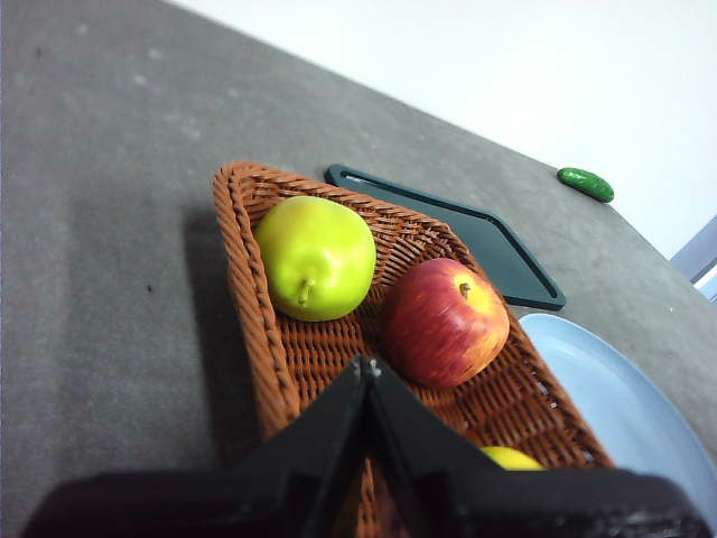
Do I correct left or right to get aligned with the lemon located at [512, 457]?
right

How far must the fingertips go to be at the basket located at [252, 296] (centimetres)? Just the number.
10.5

Which way, up or down in its own camera frame, should the end effector shift to point directly at the lemon located at [512, 457]?
down

how far forward must the claw go to be level with the lemon located at [512, 457]
Report lengths in centimetres. Just the number.
7.7

